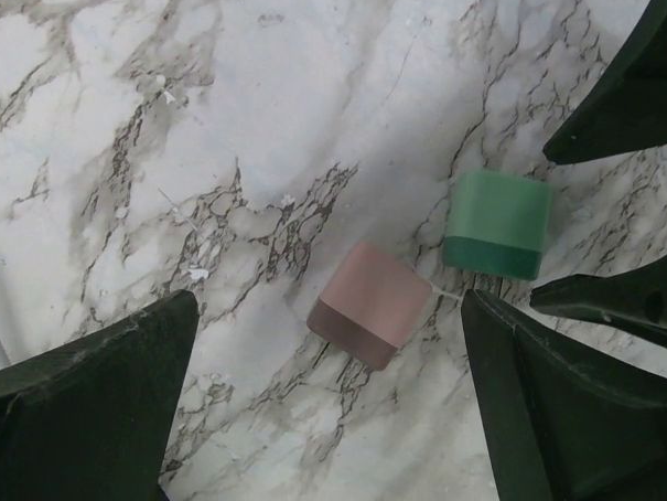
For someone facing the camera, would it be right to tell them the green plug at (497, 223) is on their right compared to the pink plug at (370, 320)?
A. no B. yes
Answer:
A.
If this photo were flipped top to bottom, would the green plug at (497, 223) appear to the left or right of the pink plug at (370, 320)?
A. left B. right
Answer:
B.
